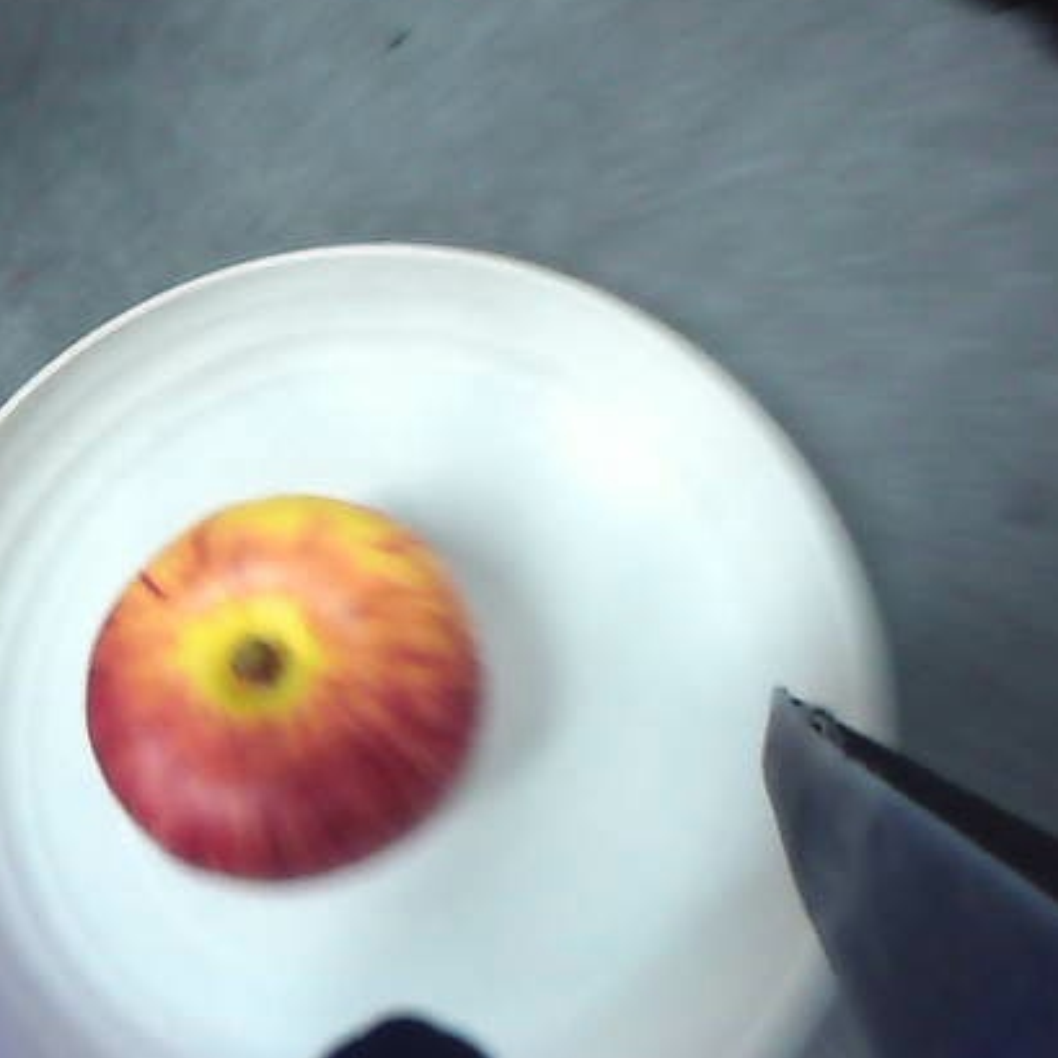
1. Find the true width of the apple at (285,666). Reply in plain English.
The breadth of the apple at (285,666) is about 66 mm.
2. What is the true 3D distance from the apple at (285,666) to the plate at (591,914)? Reply in plain English.
The apple at (285,666) and the plate at (591,914) sit about 96 mm from each other.
